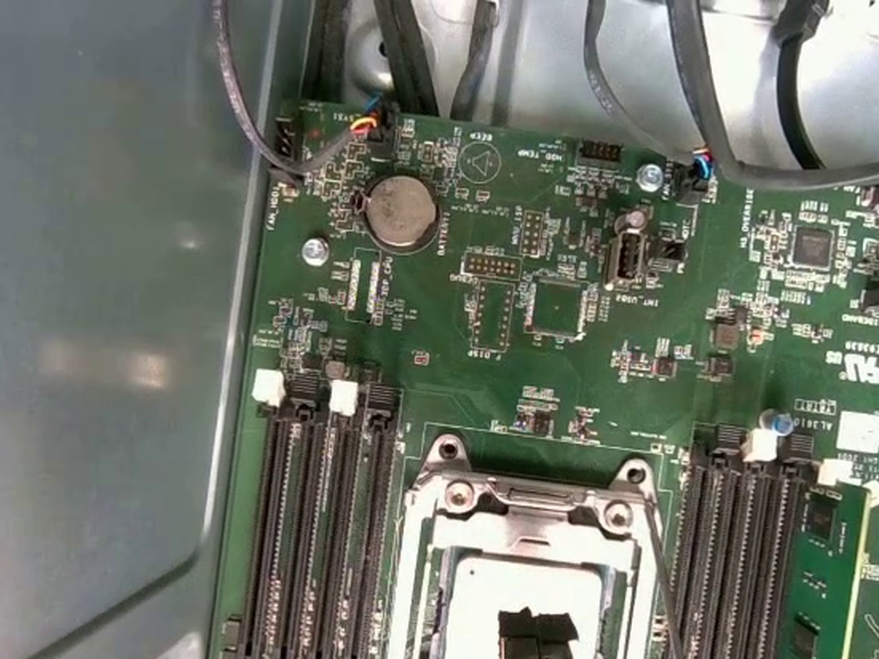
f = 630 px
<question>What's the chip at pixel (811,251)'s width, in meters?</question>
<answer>0.012 meters</answer>
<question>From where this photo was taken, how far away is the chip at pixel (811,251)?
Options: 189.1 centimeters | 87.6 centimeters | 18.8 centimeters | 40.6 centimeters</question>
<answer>18.8 centimeters</answer>
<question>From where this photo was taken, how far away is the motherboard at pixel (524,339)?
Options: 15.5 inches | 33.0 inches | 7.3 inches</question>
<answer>7.3 inches</answer>
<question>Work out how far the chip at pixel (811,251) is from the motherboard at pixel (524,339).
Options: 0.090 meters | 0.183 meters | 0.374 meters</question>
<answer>0.090 meters</answer>
